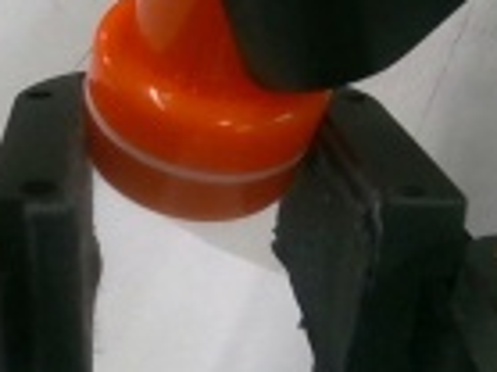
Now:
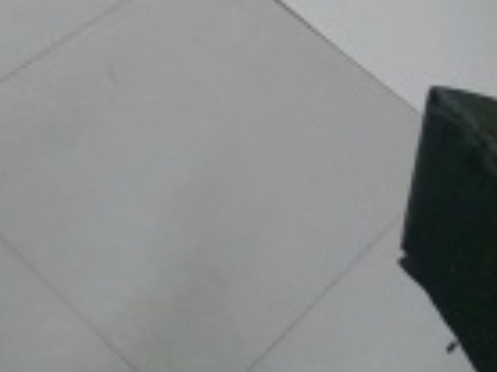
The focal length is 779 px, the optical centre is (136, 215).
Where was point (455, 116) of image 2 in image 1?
on the gripper
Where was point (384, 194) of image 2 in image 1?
out of view
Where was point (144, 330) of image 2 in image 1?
out of view
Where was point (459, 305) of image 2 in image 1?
on the gripper
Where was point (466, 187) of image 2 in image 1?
on the gripper
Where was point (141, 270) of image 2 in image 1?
out of view
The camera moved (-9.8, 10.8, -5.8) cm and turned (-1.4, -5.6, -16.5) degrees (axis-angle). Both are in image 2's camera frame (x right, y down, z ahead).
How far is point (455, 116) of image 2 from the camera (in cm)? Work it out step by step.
Match in image 1: it moves with the camera, so can't triangulate
Estimated depth ≈ 10.1 cm
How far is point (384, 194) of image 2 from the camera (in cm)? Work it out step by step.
Match in image 1: out of view, so can't triangulate
Estimated depth ≈ 18.0 cm
